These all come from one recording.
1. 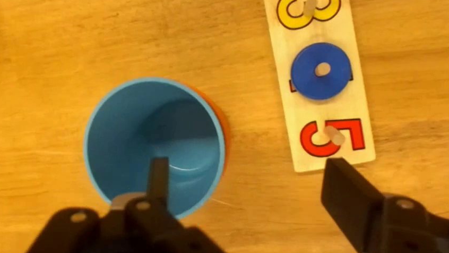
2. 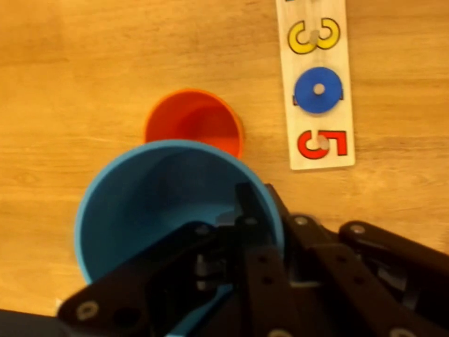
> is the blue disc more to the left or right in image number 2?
Right
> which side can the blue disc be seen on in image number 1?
Right
